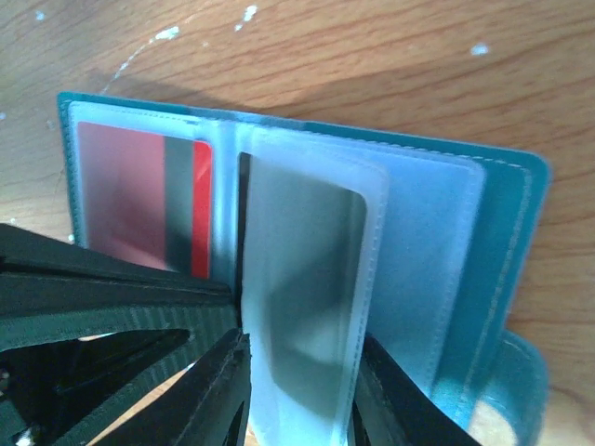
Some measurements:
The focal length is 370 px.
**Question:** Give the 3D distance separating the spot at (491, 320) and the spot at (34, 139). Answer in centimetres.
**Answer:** about 21.3 centimetres

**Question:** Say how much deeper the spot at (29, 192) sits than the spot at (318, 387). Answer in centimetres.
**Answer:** about 10.0 centimetres

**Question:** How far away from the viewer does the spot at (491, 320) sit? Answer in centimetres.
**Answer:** about 8.5 centimetres

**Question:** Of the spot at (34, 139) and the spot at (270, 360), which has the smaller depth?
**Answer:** the spot at (270, 360)

